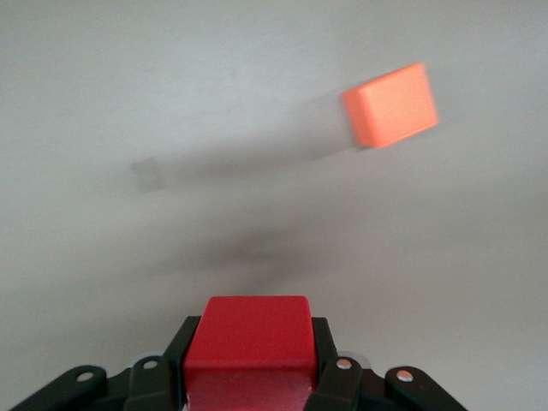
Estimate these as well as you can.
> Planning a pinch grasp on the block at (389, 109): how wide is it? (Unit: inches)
The block at (389, 109): about 2.6 inches.
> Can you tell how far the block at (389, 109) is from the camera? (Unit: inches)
The block at (389, 109) sits about 10.0 inches away.
